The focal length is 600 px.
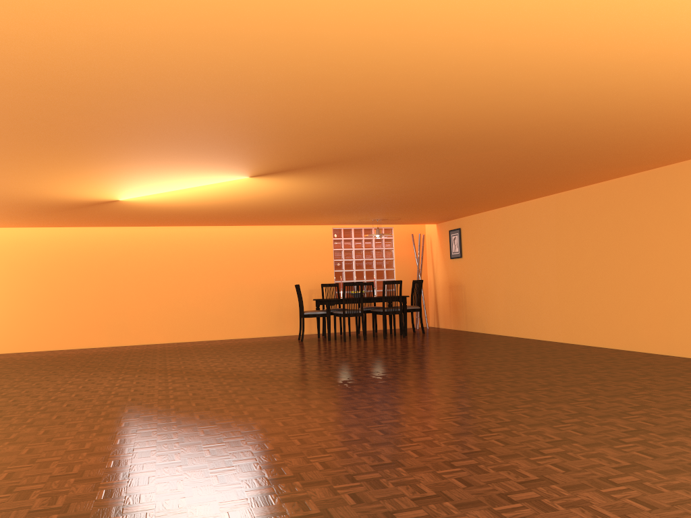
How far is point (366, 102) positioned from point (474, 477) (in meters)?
1.93

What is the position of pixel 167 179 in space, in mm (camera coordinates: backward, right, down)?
(-5117, -1526, -678)

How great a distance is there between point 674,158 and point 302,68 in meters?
3.82

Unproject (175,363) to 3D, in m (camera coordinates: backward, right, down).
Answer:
(-6.36, -1.80, 1.11)

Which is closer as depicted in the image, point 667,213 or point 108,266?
point 667,213

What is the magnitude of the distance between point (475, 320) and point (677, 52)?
6.39 meters

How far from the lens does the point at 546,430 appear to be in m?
2.91

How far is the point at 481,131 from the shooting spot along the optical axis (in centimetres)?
389

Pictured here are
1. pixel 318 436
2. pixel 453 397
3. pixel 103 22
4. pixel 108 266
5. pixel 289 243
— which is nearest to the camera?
pixel 103 22

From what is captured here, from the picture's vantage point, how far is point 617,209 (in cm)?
599

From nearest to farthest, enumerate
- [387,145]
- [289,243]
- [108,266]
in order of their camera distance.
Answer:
[387,145] → [108,266] → [289,243]

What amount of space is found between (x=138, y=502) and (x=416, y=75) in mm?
2140

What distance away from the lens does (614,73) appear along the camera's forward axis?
288cm

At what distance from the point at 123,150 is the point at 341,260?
6039 millimetres

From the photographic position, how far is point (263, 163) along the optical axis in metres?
4.62

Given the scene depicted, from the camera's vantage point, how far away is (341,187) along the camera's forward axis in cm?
590

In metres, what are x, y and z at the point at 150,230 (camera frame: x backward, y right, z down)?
(-8.99, -2.92, -0.43)

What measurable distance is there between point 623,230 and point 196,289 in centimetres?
601

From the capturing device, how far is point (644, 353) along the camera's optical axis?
5.61 meters

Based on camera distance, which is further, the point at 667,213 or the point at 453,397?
the point at 667,213

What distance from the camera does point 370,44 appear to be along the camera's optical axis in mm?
2419

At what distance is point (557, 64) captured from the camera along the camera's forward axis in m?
2.73

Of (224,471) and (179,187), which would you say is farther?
(179,187)
